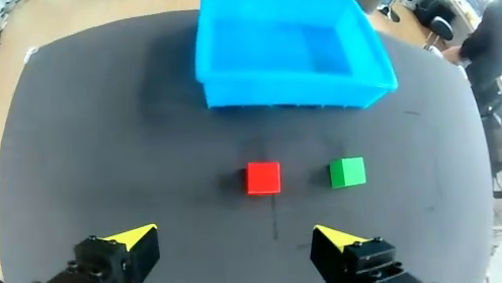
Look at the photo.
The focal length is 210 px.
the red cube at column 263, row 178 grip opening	1.3 in
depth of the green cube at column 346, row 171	7.9 in
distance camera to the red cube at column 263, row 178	7.8 in
